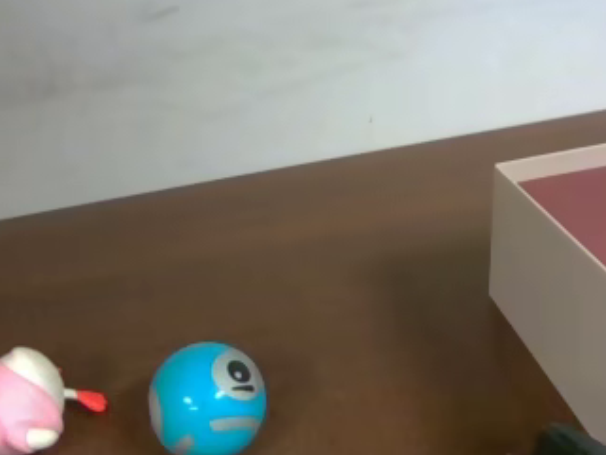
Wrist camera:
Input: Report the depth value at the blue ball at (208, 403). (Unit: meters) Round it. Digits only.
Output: 0.28
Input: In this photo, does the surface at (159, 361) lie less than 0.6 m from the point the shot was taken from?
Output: yes
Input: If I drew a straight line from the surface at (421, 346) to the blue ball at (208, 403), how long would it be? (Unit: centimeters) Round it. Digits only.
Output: 15
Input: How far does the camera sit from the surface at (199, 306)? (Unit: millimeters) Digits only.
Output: 436
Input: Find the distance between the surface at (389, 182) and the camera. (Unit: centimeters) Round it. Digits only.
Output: 57
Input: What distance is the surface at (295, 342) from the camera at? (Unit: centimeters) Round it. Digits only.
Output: 39
